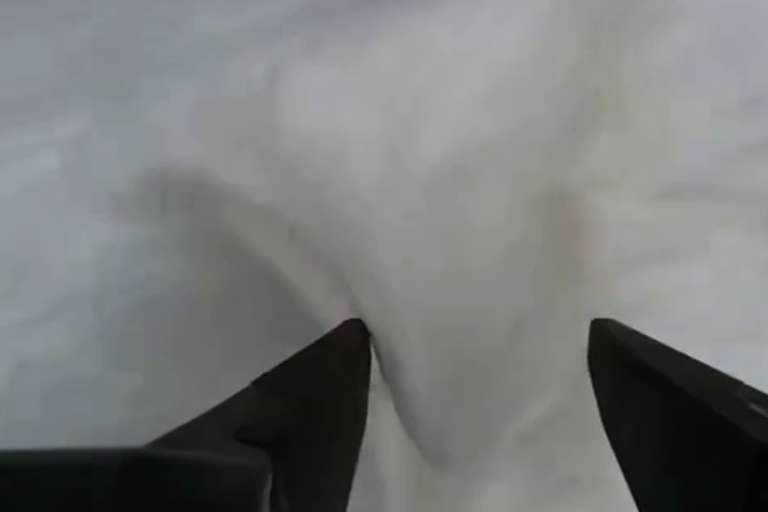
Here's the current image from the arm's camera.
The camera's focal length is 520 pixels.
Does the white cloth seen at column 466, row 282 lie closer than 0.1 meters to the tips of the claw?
yes

